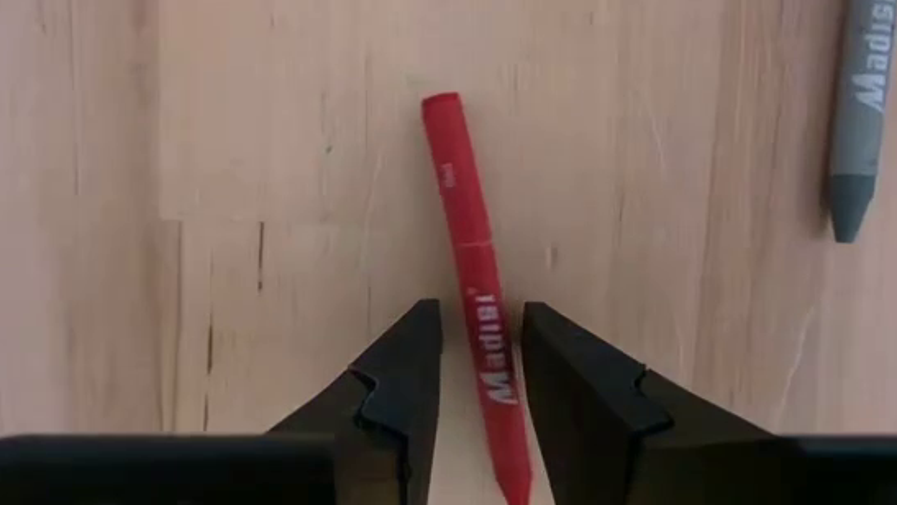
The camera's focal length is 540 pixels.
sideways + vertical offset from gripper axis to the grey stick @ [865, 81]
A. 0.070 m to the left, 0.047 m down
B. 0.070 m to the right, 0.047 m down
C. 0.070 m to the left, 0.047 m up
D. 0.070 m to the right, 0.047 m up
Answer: D. 0.070 m to the right, 0.047 m up
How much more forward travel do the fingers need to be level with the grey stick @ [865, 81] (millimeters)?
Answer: 7 mm
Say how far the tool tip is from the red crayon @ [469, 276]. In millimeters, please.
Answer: 17 mm
